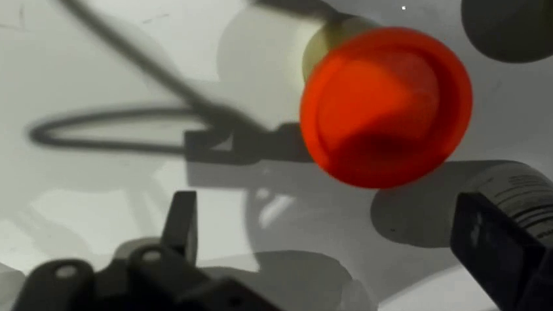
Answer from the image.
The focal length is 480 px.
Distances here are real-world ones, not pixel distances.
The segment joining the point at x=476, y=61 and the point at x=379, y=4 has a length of 4.8 cm.
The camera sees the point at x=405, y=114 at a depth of 16.4 cm.
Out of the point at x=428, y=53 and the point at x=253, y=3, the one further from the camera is the point at x=253, y=3.
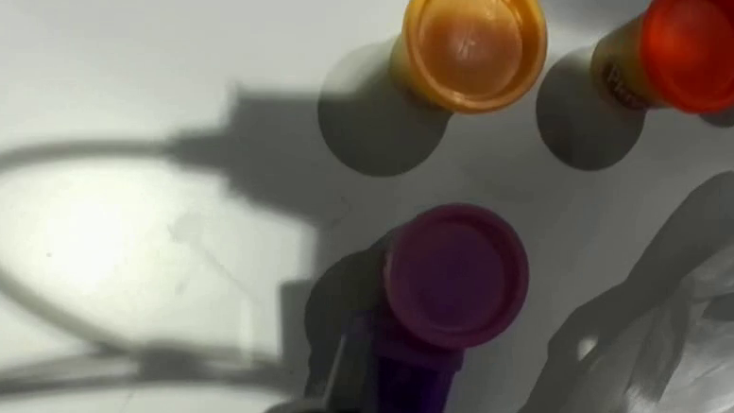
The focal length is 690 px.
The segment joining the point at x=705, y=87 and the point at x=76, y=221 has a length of 23.9 cm.
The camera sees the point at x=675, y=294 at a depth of 25.9 cm.
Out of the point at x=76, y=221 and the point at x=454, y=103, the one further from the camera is the point at x=76, y=221.
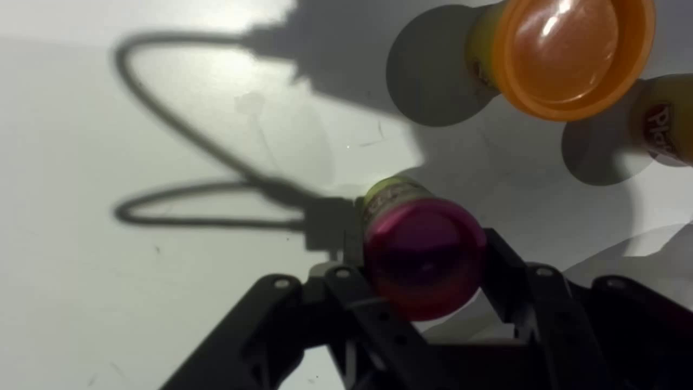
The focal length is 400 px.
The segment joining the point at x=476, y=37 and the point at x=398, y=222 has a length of 8.3 cm.
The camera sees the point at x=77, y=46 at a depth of 17.1 cm.
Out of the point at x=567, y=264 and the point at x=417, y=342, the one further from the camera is the point at x=567, y=264.
